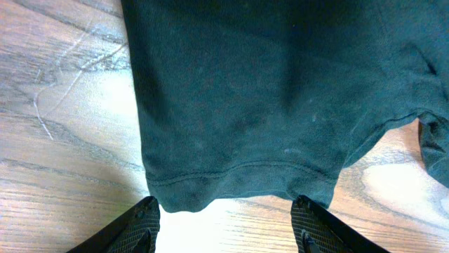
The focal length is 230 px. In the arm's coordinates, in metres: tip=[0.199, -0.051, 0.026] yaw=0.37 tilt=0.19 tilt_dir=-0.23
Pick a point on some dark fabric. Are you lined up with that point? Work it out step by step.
Dark fabric: at (278, 81)
Going straight down, the gripper lands at: (213, 150)
Offset right in the image ≈ 0.032 m
Offset up in the image ≈ 0.038 m
Image right, in the arm's axes = (cos(yaw), sin(yaw)) = (cos(0.37), sin(0.37)) = (0.932, 0.362)
Image up, in the arm's axes = (-sin(yaw), cos(yaw)) = (-0.362, 0.932)
Move = offset right × image right + offset up × image up = 0.032 × (0.932, 0.362) + 0.038 × (-0.362, 0.932) = (0.016, 0.047) m
New position = tip + move = (0.199, -0.051) + (0.016, 0.047) = (0.215, -0.004) m
Distance to move = √(0.016² + 0.047²) = 0.050 m
Lined up (within 0.02 m)? 0.050 ≥ 0.02, so no
